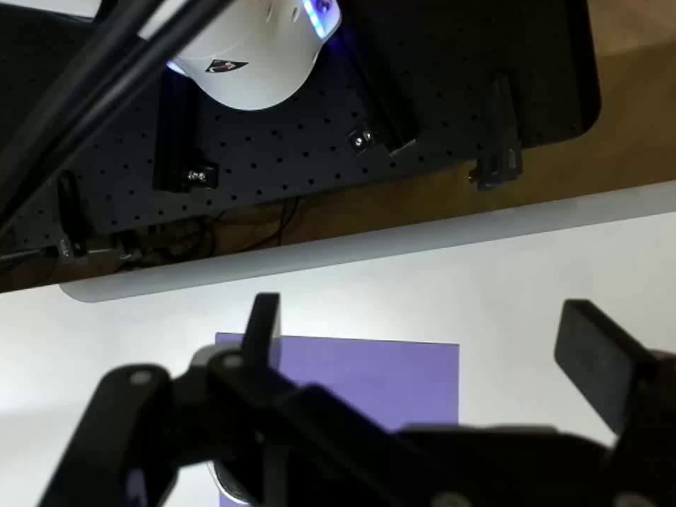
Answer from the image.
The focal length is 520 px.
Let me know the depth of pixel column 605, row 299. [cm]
62.5 cm
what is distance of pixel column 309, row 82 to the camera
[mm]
637 mm
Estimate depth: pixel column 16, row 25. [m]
0.678 m
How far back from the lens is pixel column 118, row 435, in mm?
89 mm
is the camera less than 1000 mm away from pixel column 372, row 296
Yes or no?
yes
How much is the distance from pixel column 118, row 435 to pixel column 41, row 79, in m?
0.743 m
